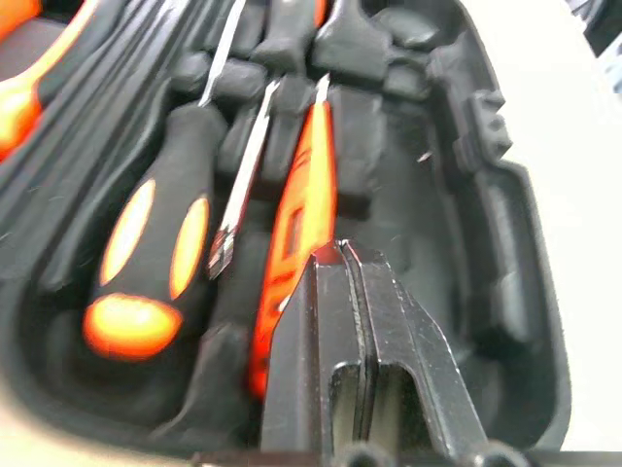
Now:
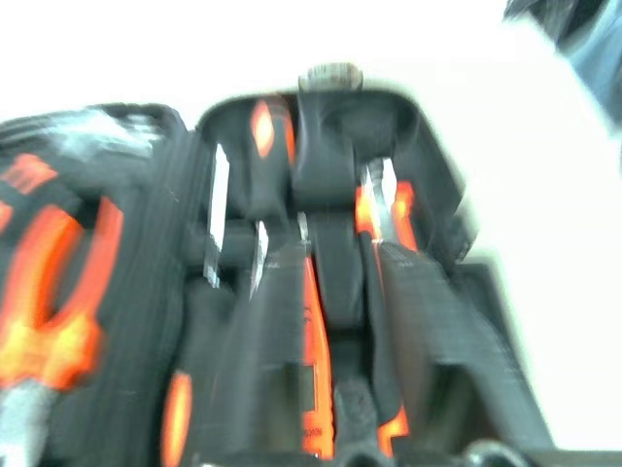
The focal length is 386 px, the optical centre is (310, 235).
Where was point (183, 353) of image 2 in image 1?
[146, 164]
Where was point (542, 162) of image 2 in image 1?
[569, 120]
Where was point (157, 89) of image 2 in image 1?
out of view
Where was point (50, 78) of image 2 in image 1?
out of view
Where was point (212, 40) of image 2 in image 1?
out of view
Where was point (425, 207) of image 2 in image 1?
[462, 103]
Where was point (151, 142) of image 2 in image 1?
out of view
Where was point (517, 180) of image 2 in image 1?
[543, 127]
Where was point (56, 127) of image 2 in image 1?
out of view
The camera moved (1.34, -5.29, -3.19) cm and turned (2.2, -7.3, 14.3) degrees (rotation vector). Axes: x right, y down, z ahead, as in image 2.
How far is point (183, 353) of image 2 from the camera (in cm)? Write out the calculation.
Same point in image 1: (146, 164)
Lens distortion: small
Corrected for the turn = (146, 164) rotated by (-2.2, 7.3, -14.3) degrees = (192, 217)
Shift in y = 217 - 353 = -136 px
Pixels from centre = 217 - 235 = -18 px
Depth = (focal length * move down - pixels from centre * move ahead) / shift = (386 * (-5.29) - (-18) * (-3.19)) / (-136) = (-2041.94 - 57.42) / (-136) = -2099.36 / (-136) = 15.4 cm
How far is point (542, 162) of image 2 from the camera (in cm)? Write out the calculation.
Same point in image 1: (569, 120)
Lens distortion: small
Corrected for the turn = (569, 120) rotated by (-2.2, 7.3, -14.3) degrees = (603, 54)
Shift in y = 54 - 162 = -108 px
Pixels from centre = 54 - 235 = -181 px
Depth = (focal length * move down - pixels from centre * move ahead) / shift = (386 * (-5.29) - (-181) * (-3.19)) / (-108) = (-2041.94 - 577.39) / (-108) = -2619.33 / (-108) = 24.3 cm
